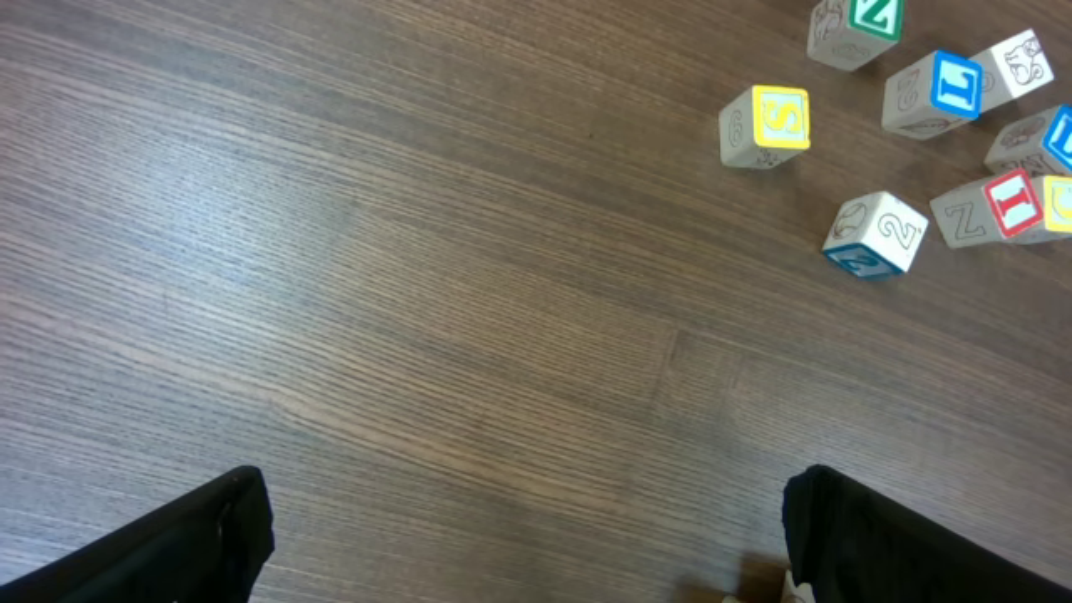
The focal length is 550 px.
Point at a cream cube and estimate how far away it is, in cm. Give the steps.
Pixel: (764, 123)
Edge pixels: (719, 127), (808, 127)
Size in the image = 808 - 719 = 89 px
Real size ~ 4.1 cm
Distance from the camera = focal length * real size / size in the image = 550 * 4.1 / 89 = 25.3 cm
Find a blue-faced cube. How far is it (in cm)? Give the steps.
Pixel: (876, 231)
Edge pixels: (856, 276), (895, 196)
Size in the image = sqrt((895 - 856)**2 + (276 - 196)**2) = 89 px
Real size ~ 4.3 cm
Distance from the camera = focal length * real size / size in the image = 550 * 4.3 / 89 = 26.6 cm
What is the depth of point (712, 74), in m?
0.284
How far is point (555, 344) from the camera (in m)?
0.256
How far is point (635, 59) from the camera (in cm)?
27.6
